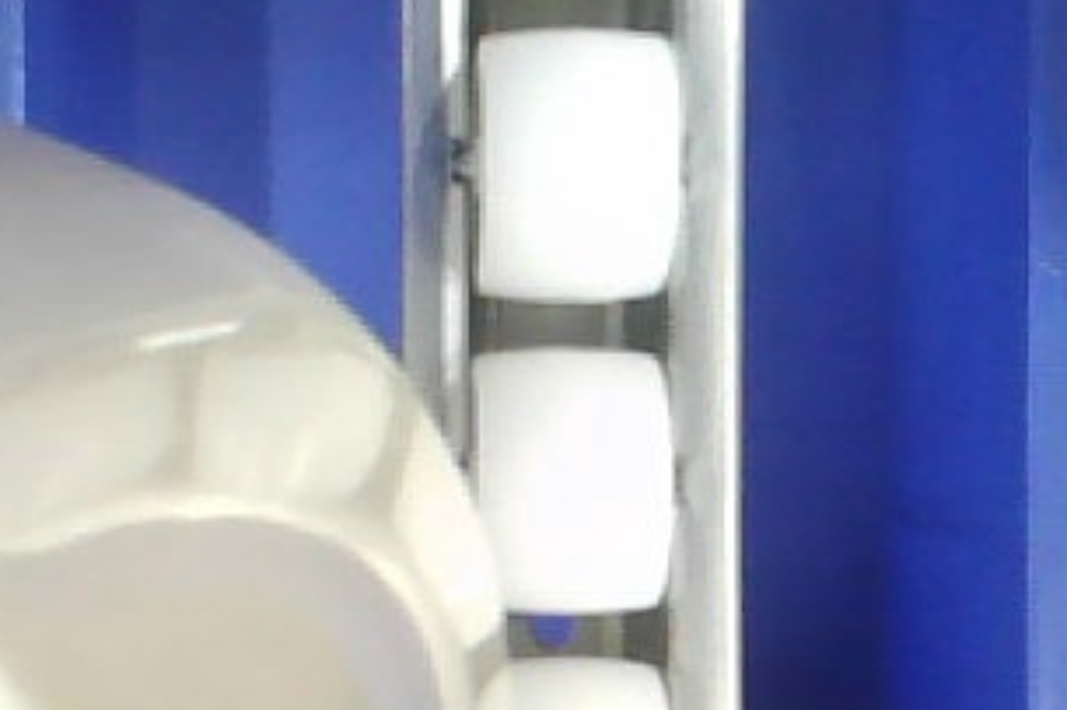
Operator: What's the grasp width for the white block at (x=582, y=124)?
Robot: 2.3 cm
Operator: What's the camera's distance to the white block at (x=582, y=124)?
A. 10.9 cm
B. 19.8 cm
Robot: B
